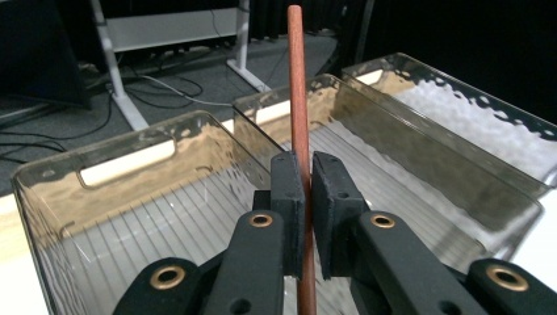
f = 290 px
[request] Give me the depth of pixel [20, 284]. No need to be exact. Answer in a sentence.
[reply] I'd estimate 9 inches.
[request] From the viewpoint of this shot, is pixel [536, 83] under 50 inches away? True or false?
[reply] True
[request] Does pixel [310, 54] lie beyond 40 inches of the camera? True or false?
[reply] True
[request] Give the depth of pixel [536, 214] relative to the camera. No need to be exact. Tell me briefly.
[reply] Looks like 9 inches.
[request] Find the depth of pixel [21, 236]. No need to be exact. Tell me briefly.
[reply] 10 inches or so.
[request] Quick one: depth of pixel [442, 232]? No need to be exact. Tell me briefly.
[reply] 12 inches, roughly.
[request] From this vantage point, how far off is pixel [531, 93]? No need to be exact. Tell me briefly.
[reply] 29 inches, roughly.
